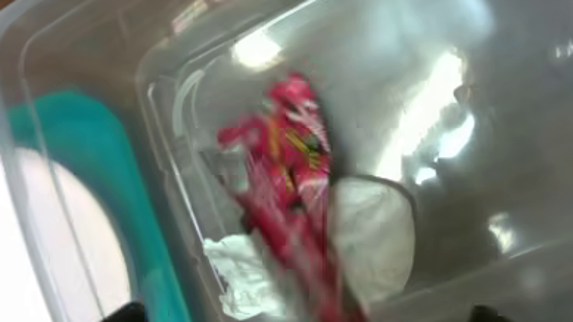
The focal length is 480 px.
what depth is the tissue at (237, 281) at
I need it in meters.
0.235 m
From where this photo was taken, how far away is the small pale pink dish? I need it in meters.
I don't see the small pale pink dish anywhere in the frame.
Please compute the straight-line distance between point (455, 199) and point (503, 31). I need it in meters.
0.085 m
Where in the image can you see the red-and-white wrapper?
(287, 208)
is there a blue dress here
nope
